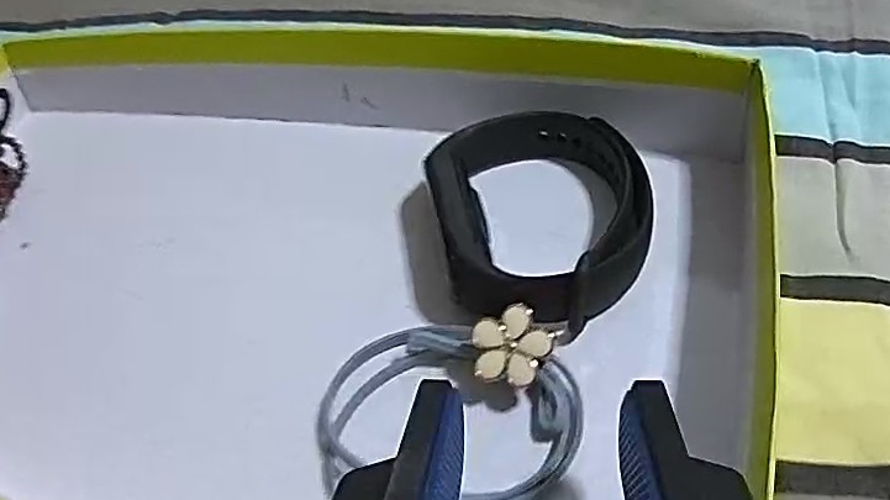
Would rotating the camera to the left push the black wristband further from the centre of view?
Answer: yes
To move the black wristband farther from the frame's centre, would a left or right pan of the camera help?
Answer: left
